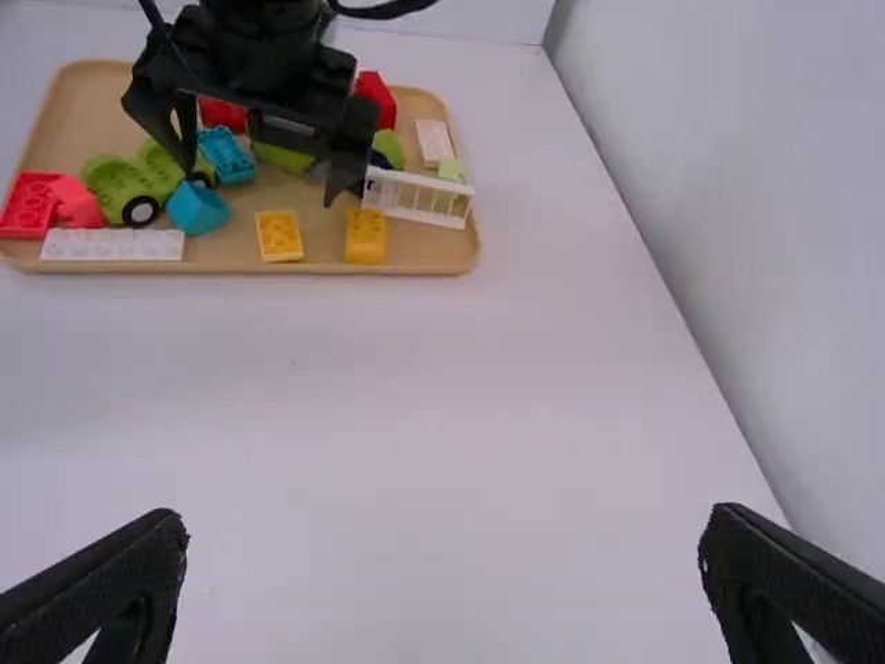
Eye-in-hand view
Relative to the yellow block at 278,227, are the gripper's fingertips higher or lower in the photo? lower
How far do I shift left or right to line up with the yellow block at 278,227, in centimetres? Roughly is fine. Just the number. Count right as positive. -14
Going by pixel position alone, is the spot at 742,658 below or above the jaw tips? below
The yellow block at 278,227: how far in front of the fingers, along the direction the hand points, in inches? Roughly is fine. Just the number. 14
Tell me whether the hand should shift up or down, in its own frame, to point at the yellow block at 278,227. down
